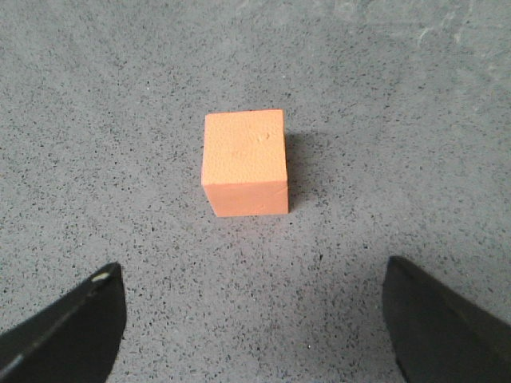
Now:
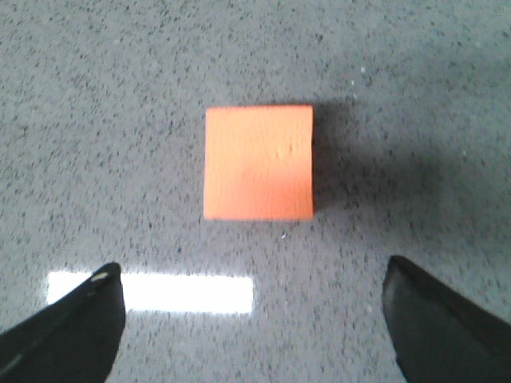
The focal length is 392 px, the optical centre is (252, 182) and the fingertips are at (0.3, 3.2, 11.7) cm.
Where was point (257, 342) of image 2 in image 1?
[246, 325]
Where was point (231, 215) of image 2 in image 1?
[223, 180]
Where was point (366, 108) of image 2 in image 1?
[326, 136]
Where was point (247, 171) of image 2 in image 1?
[236, 151]
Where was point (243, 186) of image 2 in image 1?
[233, 162]
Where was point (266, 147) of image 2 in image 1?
[249, 135]
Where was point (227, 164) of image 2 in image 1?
[220, 147]
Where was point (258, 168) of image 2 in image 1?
[244, 149]
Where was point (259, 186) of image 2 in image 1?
[245, 160]
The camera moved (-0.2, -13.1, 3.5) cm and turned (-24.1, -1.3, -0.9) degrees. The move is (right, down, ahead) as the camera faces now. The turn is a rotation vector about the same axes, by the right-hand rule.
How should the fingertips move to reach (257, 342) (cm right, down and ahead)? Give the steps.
In image 1: (246, 325)
Lens distortion: small
With the camera's turn undone = (246, 325) rotated by (24.1, 1.3, 0.9) degrees = (254, 154)
Shift in y = 154 - 342 = -188 px
Pixels from centre = 154 - 182 = -28 px
Depth = (focal length * move down - pixels from centre * move ahead) / shift = (392 * (-13.1) - (-28) * 3.5) / (-188) = (-5135.2 - (-98)) / (-188) = -5037.2 / (-188) = 26.8 cm
Right of the camera = (x - centre x) * depth / focal length = (257 - 252) * 26.8 / 392 = 0.3 cm
Down from the camera = (y - centre y) * depth / focal length = (342 - 182) * 26.8 / 392 = 10.9 cm
Offset = (right, down, depth) - fingertips = (0.3, 10.9, 26.8) - (0.3, 3.2, 11.7) = (0.0, 7.7, 15.1) cm
Is that point where the fingertips would close? no
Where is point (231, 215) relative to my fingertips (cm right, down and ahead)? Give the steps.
In image 1: (223, 180)
Lens distortion: small
With the camera's turn undone = (223, 180) rotated by (24.1, 1.3, 0.9) degrees = (231, 4)
Shift in y = 4 - 215 = -211 px
Pixels from centre = 4 - 182 = -178 px
Depth = (focal length * move down - pixels from centre * move ahead) / shift = (392 * (-13.1) - (-178) * 3.5) / (-211) = (-5135.2 - (-623)) / (-211) = -4512.2 / (-211) = 21.4 cm
Right of the camera = (x - centre x) * depth / focal length = (231 - 252) * 21.4 / 392 = -1.1 cm
Down from the camera = (y - centre y) * depth / focal length = (215 - 182) * 21.4 / 392 = 1.8 cm
Offset = (right, down, depth) - fingertips = (-1.1, 1.8, 21.4) - (0.3, 3.2, 11.7) = (-1.4, -1.4, 9.7) cm
Is that point where the fingertips would close? no
